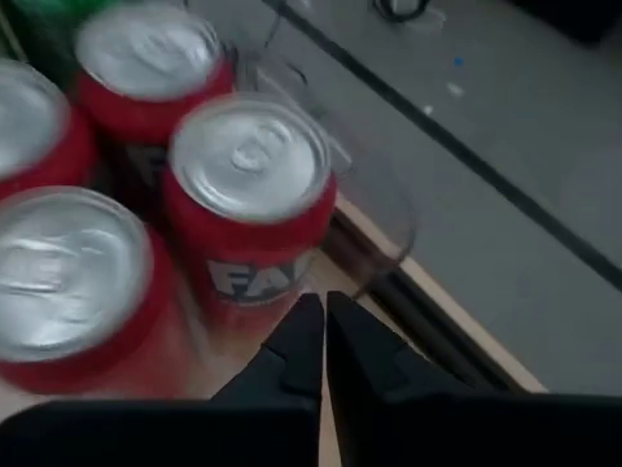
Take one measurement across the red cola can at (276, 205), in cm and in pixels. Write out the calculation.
Real size ≈ 5.7 cm
Endpoints: (175, 231), (336, 191)
Apparent size = √((336 − 175)² + (231 − 191)²) = 166 px
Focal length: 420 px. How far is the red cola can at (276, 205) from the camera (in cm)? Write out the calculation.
Depth = focal length × real size / apparent size = 420 × 5.7 / 166 = 14.4 cm
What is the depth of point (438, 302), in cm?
24.3
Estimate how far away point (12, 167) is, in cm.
13.5
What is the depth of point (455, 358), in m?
0.235
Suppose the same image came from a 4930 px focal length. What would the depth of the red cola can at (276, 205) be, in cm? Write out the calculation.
Depth = focal length × real size / apparent size = 4930 × 5.7 / 166 = 169.3 cm
